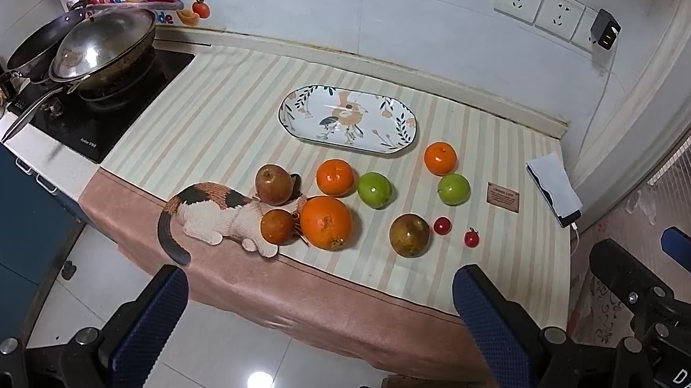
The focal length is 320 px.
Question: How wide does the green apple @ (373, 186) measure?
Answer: 6.1 centimeters

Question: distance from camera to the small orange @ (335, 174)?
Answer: 52.5 centimeters

